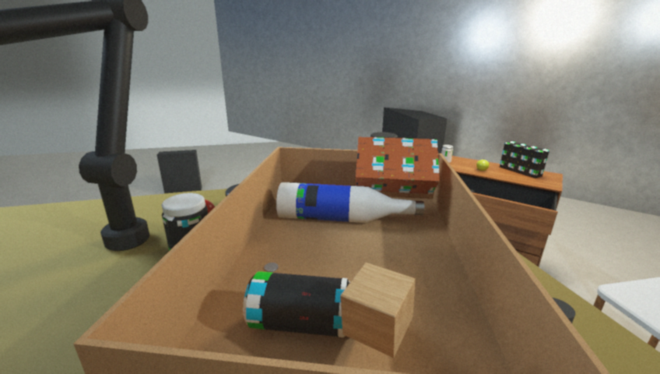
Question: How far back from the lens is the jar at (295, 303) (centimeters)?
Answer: 37.4 cm

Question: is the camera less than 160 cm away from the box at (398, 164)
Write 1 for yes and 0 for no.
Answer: 1

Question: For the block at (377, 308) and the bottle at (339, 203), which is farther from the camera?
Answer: the bottle

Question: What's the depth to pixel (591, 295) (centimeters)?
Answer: 182.1 cm

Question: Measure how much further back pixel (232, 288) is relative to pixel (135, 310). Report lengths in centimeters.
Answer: 17.5 cm

